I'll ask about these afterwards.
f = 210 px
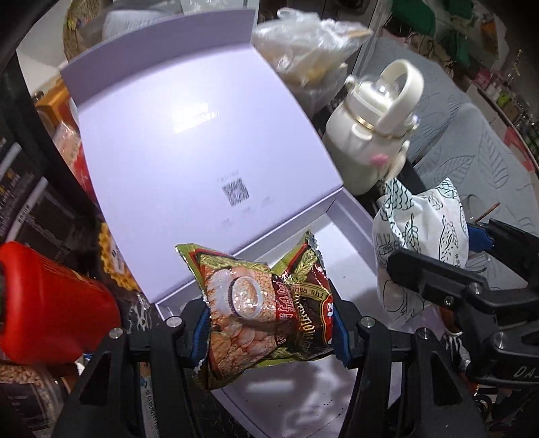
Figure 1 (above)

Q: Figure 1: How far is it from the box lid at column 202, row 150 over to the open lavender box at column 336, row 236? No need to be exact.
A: Roughly 18 centimeters.
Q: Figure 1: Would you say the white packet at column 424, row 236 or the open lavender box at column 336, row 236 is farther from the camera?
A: The open lavender box.
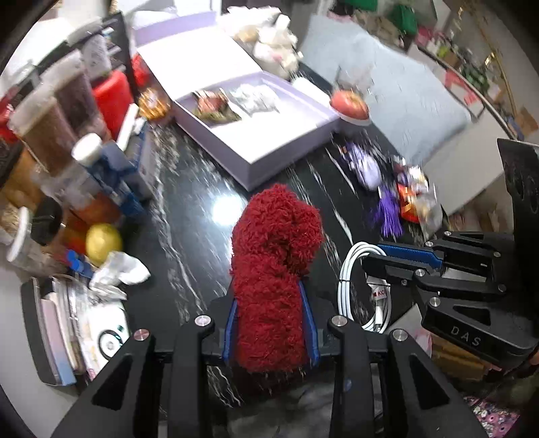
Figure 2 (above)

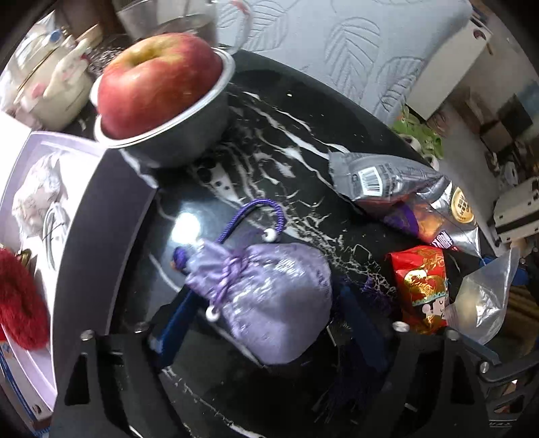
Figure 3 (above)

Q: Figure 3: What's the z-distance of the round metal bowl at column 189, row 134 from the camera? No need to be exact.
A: Roughly 10 centimeters.
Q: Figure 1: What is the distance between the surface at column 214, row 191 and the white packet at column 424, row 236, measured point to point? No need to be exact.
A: Roughly 15 centimeters.
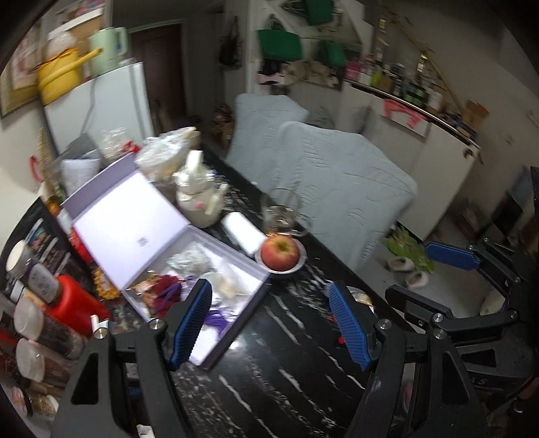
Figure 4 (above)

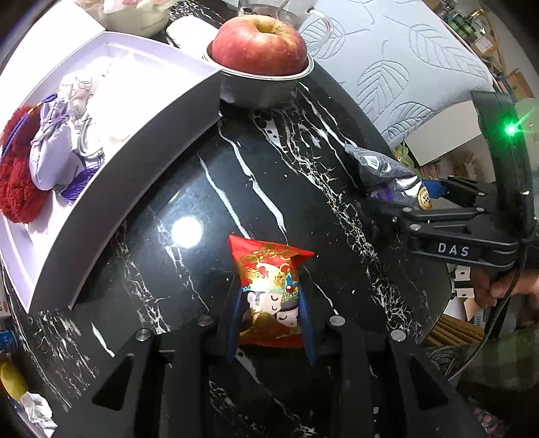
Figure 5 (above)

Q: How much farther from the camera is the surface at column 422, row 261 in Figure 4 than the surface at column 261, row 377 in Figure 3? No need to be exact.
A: 118 centimeters.
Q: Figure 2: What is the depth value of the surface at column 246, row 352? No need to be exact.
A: Roughly 8 centimeters.
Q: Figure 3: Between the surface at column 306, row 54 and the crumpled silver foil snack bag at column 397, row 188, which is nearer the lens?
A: The crumpled silver foil snack bag at column 397, row 188.
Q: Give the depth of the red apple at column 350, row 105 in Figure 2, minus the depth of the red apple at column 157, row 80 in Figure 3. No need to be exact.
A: 25 centimeters.
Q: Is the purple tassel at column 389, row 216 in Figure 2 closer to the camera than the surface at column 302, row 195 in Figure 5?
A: No.
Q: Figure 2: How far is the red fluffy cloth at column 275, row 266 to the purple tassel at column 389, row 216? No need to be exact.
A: Roughly 30 centimeters.
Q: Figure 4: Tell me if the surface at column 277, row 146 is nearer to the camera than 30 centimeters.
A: No.
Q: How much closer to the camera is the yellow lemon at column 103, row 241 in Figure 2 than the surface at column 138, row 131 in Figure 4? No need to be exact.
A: 62 centimeters.
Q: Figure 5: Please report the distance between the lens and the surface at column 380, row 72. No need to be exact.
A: Roughly 24 centimeters.
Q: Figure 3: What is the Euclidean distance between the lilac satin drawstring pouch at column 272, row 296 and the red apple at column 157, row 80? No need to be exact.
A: Roughly 11 centimeters.
